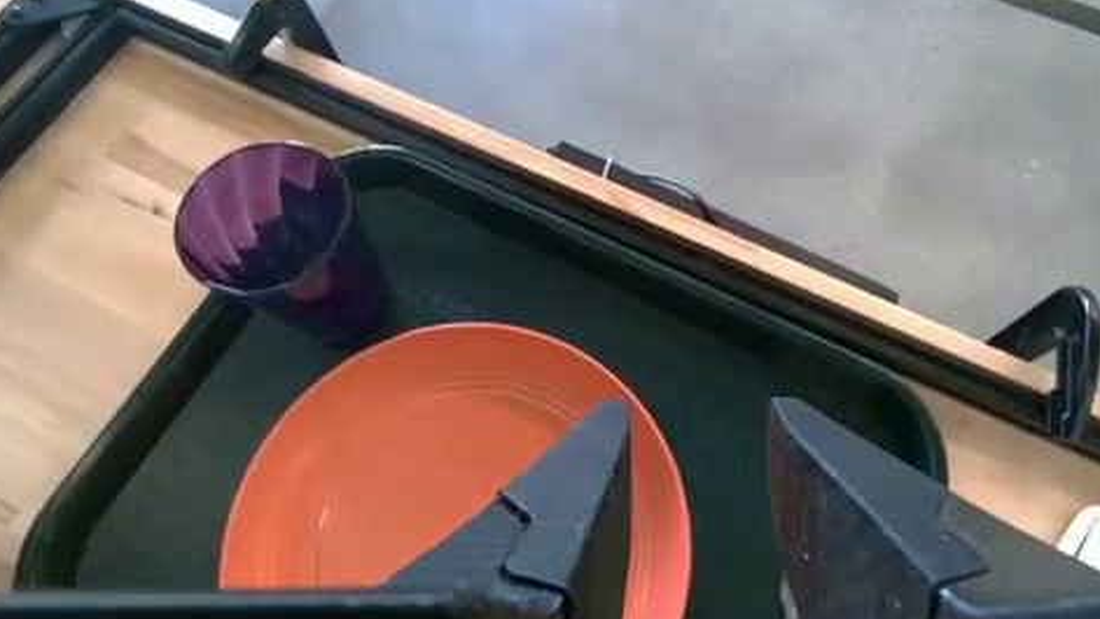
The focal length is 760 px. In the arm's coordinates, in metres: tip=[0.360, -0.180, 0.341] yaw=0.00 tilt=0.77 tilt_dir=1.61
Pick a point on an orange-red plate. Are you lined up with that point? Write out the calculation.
Orange-red plate: at (395, 449)
Going straight down, the gripper lands at: (680, 574)
Error right in the image ≈ -0.167 m
Error up in the image ≈ 0.071 m
Image right, in the arm's axes = (cos(yaw), sin(yaw)) = (cos(0.00), sin(0.00)) = (1.000, 0.000)
Image up, in the arm's axes = (-sin(yaw), cos(yaw)) = (0.000, 1.000)
Move = error right × image right + error up × image up = -0.167 × (1.000, 0.000) + 0.071 × (0.000, 1.000) = (-0.167, 0.071) m
Target = tip + move = (0.360, -0.180) + (-0.167, 0.071) = (0.193, -0.109) m
Distance to move = √((-0.167)² + 0.071²) = 0.181 m
Lined up (within 0.02 m)? 0.181 ≥ 0.02, so no
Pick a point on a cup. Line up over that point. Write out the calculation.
Cup: at (272, 241)
Going straight down, the gripper lands at: (680, 574)
Error right in the image ≈ -0.234 m
Error up in the image ≈ 0.179 m
Image right, in the arm's axes = (cos(yaw), sin(yaw)) = (cos(0.00), sin(0.00)) = (1.000, 0.000)
Image up, in the arm's axes = (-sin(yaw), cos(yaw)) = (0.000, 1.000)
Move = error right × image right + error up × image up = -0.234 × (1.000, 0.000) + 0.179 × (0.000, 1.000) = (-0.234, 0.179) m
Target = tip + move = (0.360, -0.180) + (-0.234, 0.179) = (0.126, -0.001) m
Distance to move = √((-0.234)² + 0.179²) = 0.295 m
Lined up before moving (within 0.02 m)? 0.295 ≥ 0.02, so no
